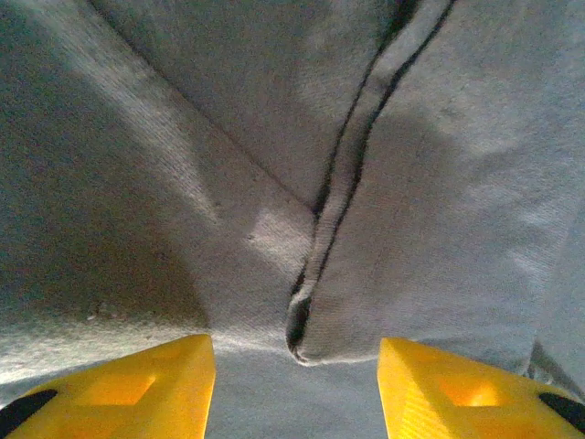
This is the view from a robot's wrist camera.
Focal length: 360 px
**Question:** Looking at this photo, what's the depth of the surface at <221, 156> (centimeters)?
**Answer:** around 7.9 centimeters

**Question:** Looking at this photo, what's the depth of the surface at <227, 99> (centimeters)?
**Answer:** around 7.4 centimeters

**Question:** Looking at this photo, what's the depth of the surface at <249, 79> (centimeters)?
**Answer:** around 7.4 centimeters

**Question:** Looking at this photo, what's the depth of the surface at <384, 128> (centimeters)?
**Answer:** around 8.9 centimeters

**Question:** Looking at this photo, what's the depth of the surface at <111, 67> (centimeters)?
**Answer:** around 6.5 centimeters

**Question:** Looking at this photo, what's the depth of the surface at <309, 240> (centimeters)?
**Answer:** around 9.9 centimeters

